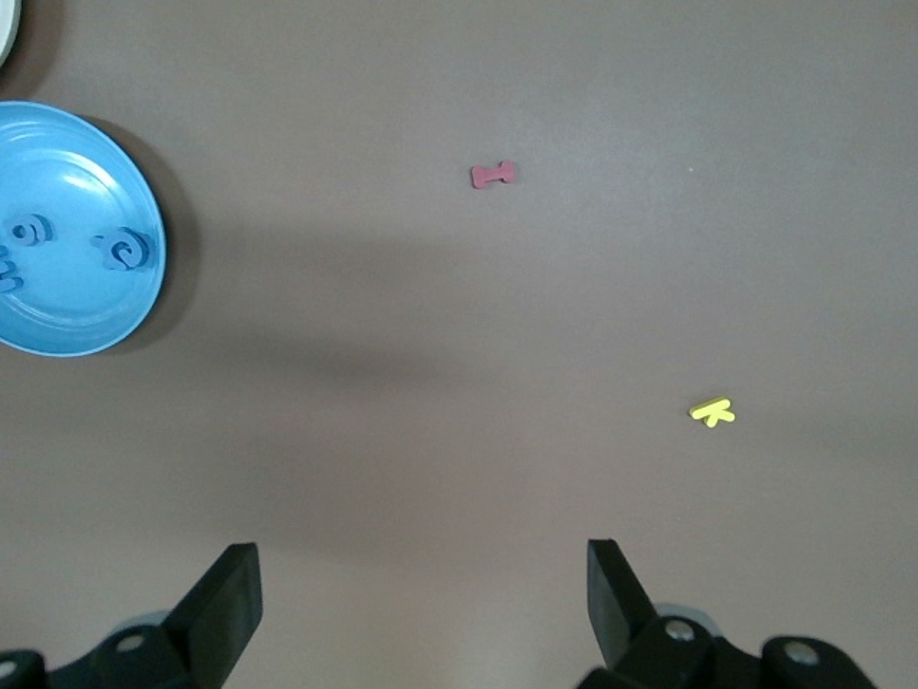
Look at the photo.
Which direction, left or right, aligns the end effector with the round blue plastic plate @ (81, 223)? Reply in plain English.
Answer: Easy: left.
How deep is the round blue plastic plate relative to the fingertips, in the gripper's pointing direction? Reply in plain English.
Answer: Roughly 304mm.
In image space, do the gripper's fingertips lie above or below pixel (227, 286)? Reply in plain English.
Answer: In the camera image, the gripper's fingertips are below pixel (227, 286).
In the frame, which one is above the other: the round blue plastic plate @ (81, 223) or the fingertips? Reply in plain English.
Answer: The round blue plastic plate @ (81, 223) appears above the fingertips in the frame.
